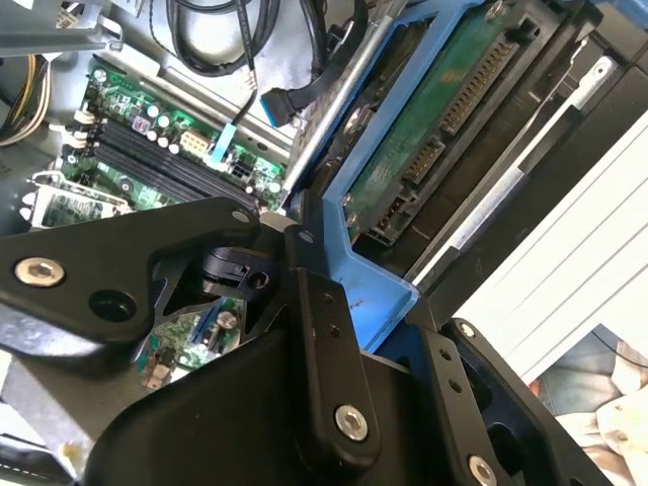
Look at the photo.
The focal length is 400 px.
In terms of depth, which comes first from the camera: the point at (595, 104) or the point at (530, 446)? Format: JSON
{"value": "point at (530, 446)"}
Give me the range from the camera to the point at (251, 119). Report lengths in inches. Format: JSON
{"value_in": 12.5}
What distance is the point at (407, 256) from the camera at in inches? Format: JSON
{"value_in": 5.3}
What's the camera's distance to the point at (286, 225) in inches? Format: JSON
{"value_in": 4.9}
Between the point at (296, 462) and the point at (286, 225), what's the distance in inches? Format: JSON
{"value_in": 2.9}
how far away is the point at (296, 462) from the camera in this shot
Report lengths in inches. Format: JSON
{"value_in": 2.4}
